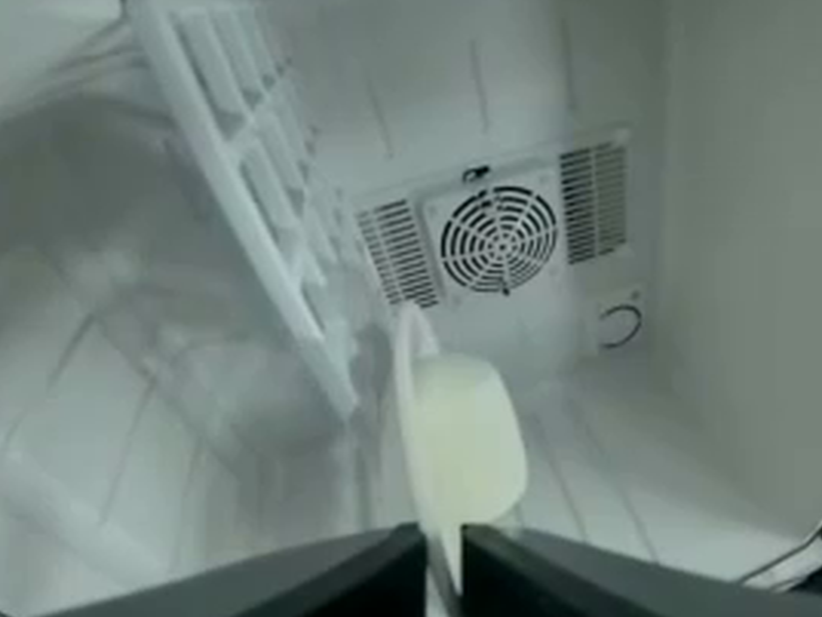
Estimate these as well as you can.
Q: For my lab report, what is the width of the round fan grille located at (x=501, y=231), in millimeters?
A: 79
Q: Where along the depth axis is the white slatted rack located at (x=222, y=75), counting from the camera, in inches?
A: 3.8
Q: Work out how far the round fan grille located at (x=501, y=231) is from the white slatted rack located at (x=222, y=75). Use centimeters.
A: 21.4
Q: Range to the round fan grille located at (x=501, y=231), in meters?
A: 0.292
